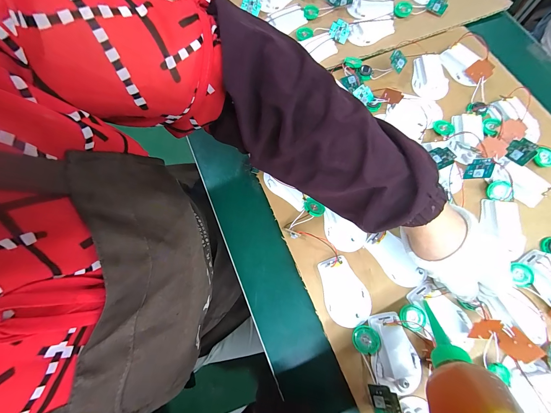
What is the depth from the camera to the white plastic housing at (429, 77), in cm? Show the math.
Edges: (430, 54), (430, 100)
Physical size across the view ≈ 7.3 cm
Size in the image = 100 - 54 = 46 px
Focal length ≈ 250 px
Depth = focal length × physical size / size in the image = 250 × 7.3 / 46 = 39.7 cm
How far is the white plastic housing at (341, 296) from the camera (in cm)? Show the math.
Edges: (327, 259), (359, 324)
Physical size across the view ≈ 8.7 cm
Size in the image = √((359 - 327)² + (324 - 259)²) = 72 px
Depth = focal length × physical size / size in the image = 250 × 8.7 / 72 = 30.2 cm
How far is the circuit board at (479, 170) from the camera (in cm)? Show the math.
Edges: (465, 169), (494, 168)
Physical size across the view ≈ 3.8 cm
Size in the image = √((494 - 465)² + (169 - 168)²) = 29 px
Depth = focal length × physical size / size in the image = 250 × 3.8 / 29 = 32.8 cm
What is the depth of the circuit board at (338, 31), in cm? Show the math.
Edges: (344, 20), (334, 41)
Physical size across the view ≈ 3.9 cm
Size in the image = √((344 - 334)² + (41 - 20)²) = 23 px
Depth = focal length × physical size / size in the image = 250 × 3.9 / 23 = 42.4 cm
